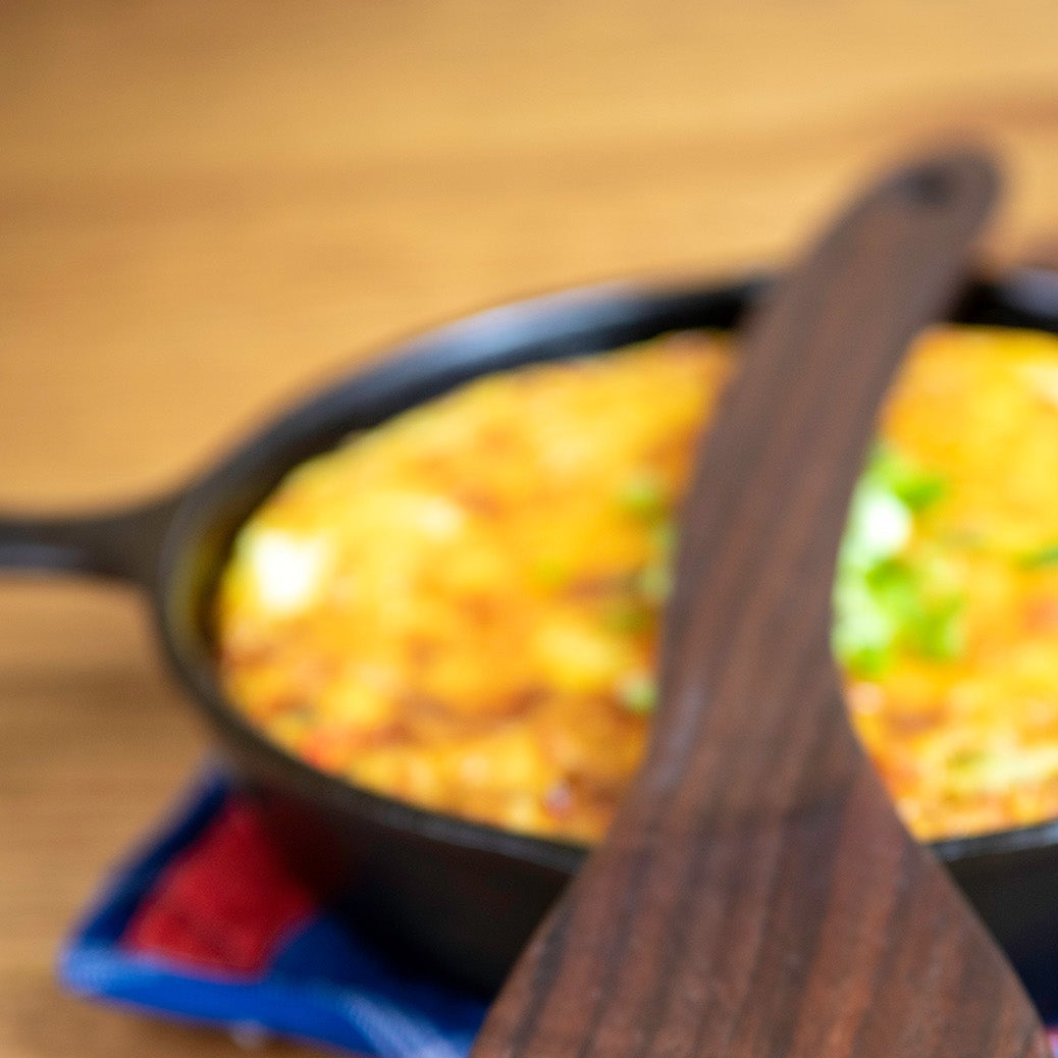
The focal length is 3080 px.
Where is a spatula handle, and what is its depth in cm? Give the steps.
Position in the image: (812, 455)
Endpoints: (693, 811), (906, 166)
Size in pixels = sqrt((906 - 693)^2 + (811 - 166)^2) = 679 px
Actual size: about 11.4 cm
Distance from the camera = focal length * actual size / size in pixels = 3080 * 11.4 / 679 = 51.7 cm
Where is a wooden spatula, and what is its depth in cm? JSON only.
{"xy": [753, 868], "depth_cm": 43.6}
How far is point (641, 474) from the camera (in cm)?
57.8
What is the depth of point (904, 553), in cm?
54.0
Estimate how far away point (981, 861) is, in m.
0.448
